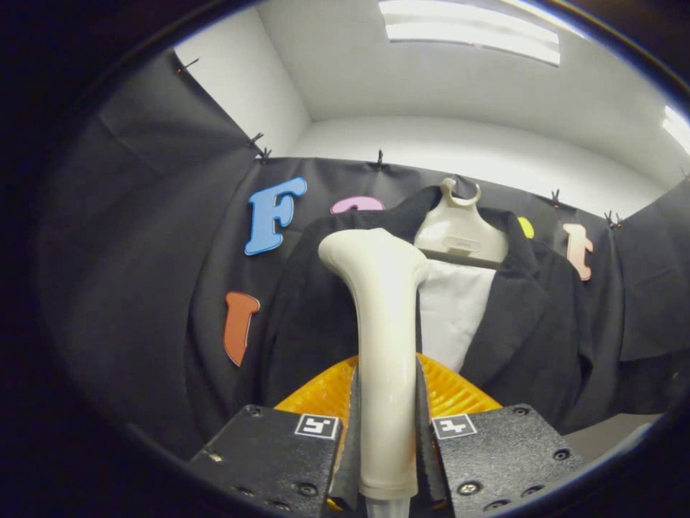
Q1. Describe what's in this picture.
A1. A fisheye wrist view shows a gripper holding a cream-coloured handle-like tool in front of a dark jacket on a hanger, with black fabric and colourful letters behind it.

Q2. Does the gap between the lens and the point near (454, 309) exceed 10cm?
A2. yes

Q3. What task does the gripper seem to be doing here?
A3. It looks like it's holding a cream handheld tool, possibly a garment steamer, up to a hanging jacket.

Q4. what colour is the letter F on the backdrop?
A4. The letter F is blue.

Q5. From this vantage point, how far off is the spot at (468, 146)? (Unit: centimetres)
A5. 129.1cm

Q6. How far away does the spot at (387, 198) sit from the point where this was shot? (Unit: centimetres)
A6. 82.5cm

